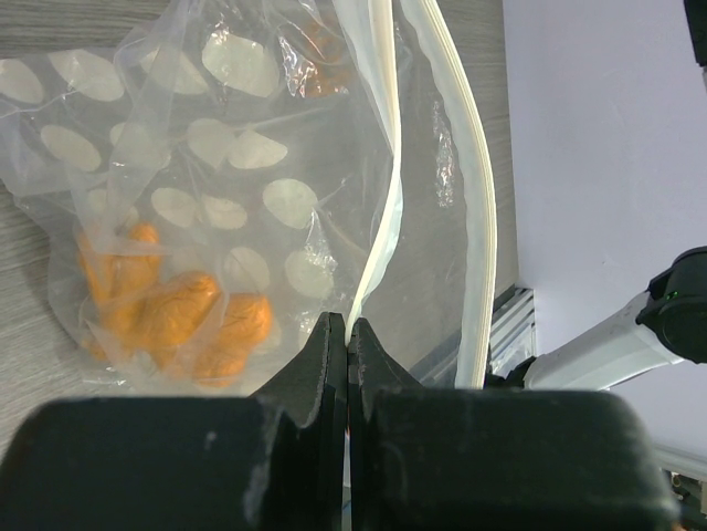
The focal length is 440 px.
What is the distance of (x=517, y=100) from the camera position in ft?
2.48

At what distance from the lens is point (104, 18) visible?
284 millimetres

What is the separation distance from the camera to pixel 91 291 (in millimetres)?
271

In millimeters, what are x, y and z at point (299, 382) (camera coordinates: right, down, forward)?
(-11, 22, 85)

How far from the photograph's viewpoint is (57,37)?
0.27 meters

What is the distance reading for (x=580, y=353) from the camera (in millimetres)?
471

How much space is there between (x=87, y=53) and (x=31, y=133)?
64 millimetres

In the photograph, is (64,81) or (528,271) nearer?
(64,81)

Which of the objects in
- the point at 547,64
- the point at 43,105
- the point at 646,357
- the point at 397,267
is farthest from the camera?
the point at 547,64

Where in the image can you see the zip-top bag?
(221,210)

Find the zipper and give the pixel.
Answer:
(394,168)

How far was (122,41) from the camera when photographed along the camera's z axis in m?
0.29

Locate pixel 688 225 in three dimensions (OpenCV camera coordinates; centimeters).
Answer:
(51.5, -6.6, 66.0)

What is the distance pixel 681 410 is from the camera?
73.6 centimetres

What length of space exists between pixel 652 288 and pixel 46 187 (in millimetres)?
499

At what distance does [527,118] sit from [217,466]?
2.748 ft

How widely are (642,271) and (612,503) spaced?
0.84m

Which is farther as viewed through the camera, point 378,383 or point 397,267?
point 397,267

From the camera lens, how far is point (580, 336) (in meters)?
0.49
